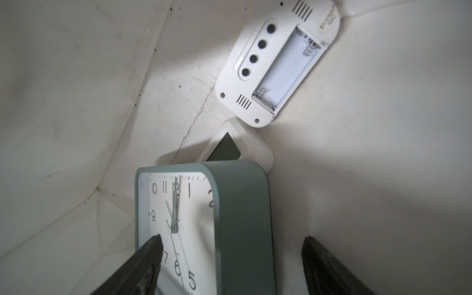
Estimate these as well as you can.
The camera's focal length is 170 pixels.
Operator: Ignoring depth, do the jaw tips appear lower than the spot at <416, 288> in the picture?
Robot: no
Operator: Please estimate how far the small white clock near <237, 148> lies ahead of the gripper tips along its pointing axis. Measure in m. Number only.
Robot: 0.033
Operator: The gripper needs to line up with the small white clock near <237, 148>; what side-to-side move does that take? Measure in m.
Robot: right: 0.004
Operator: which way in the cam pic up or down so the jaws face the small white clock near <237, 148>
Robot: up
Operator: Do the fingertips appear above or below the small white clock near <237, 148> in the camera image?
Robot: below
